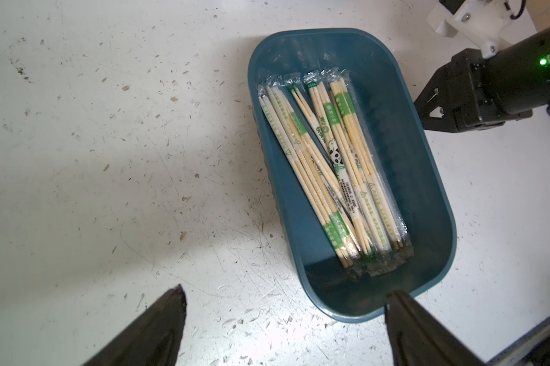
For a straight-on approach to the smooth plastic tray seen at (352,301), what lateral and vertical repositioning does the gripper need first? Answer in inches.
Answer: 2.2 in to the right, 3.8 in down
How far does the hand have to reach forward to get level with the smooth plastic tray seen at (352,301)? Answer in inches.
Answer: 2.6 in
